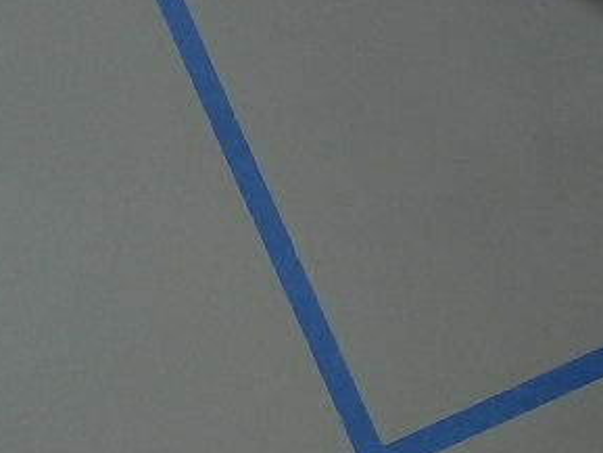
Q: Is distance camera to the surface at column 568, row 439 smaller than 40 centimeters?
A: Yes
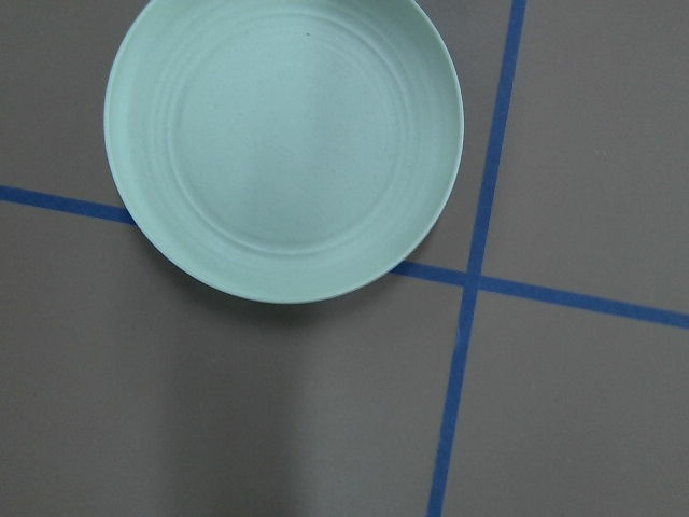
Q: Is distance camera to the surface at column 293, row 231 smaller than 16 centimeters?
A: No
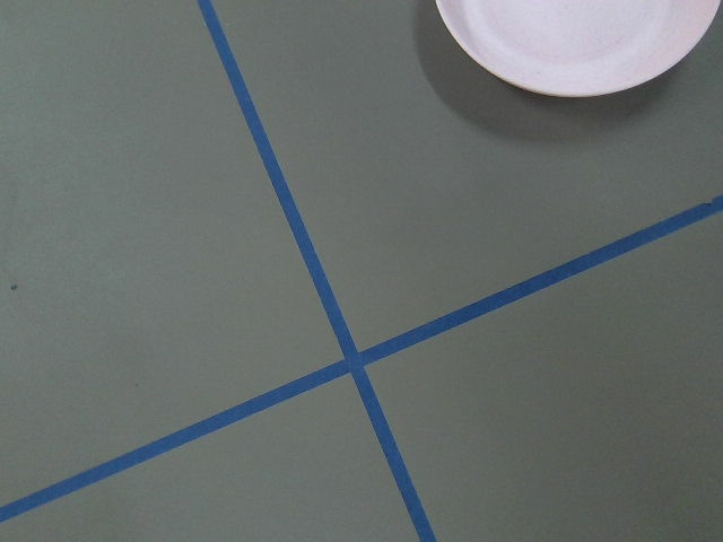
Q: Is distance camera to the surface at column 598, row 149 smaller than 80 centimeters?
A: Yes
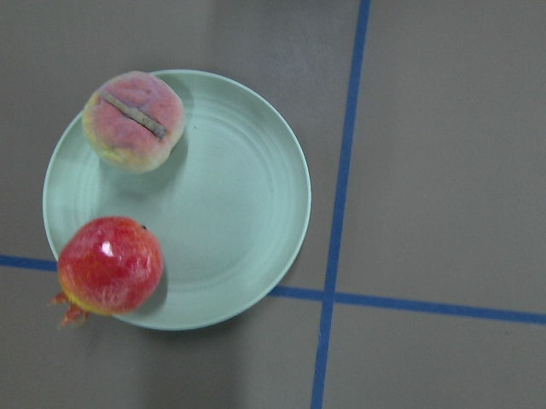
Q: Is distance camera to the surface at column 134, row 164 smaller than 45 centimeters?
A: Yes
